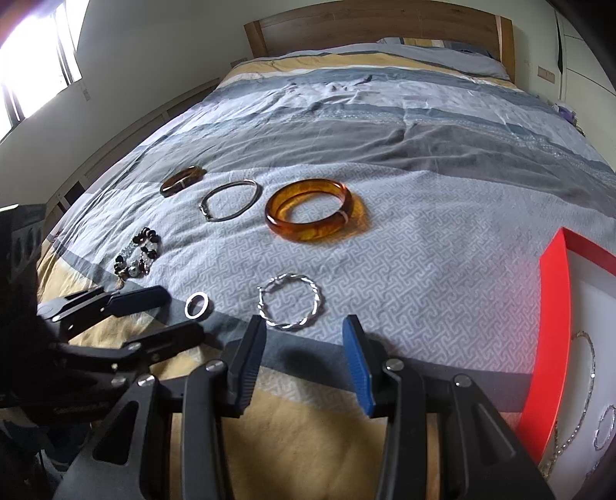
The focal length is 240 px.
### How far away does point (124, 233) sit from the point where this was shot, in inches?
10.1

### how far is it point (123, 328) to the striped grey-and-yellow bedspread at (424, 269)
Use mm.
245

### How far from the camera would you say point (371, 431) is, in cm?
8.9

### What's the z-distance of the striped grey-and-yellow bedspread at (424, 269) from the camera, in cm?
14.0

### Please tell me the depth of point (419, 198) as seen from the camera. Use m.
0.181

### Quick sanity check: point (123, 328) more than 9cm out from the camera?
Yes

